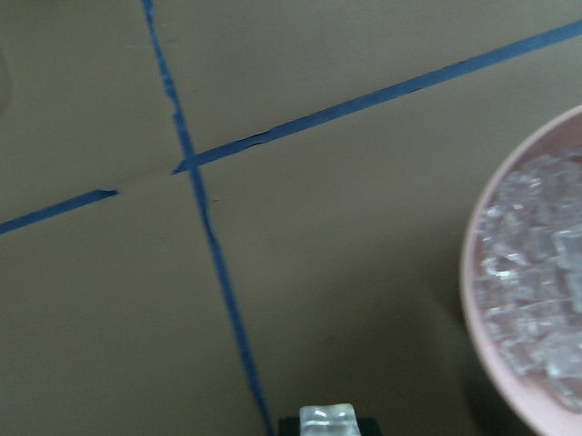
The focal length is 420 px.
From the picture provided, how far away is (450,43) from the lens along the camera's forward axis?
1.057 ft

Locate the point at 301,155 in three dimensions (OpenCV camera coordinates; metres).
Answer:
(0.008, -0.050, 0.343)

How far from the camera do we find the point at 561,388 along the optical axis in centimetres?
25.3

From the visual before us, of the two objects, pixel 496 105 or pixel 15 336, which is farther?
pixel 15 336

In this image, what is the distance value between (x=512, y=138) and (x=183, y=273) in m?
0.282

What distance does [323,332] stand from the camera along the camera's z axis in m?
0.335

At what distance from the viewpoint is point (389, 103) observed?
0.330 m

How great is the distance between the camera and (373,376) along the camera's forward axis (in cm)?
32.6

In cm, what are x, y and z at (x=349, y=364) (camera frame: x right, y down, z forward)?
(4.5, 11.6, 33.0)

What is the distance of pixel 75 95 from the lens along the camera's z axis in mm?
387

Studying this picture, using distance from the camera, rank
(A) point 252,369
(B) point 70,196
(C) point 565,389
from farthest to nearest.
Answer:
(B) point 70,196
(A) point 252,369
(C) point 565,389

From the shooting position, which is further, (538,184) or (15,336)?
(15,336)

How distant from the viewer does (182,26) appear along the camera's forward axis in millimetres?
368

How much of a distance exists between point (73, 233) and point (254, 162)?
182 mm

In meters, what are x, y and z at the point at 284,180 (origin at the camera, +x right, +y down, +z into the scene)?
(-0.007, -0.030, 0.345)

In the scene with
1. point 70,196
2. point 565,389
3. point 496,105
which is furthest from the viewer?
point 70,196

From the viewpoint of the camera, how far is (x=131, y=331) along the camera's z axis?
0.369 m

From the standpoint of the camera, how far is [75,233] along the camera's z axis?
383 millimetres

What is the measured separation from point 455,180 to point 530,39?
0.385ft

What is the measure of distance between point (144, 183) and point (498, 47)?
30.7 centimetres

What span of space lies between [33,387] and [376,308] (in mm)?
323

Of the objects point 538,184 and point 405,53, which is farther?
point 405,53

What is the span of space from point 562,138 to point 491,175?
0.073 m
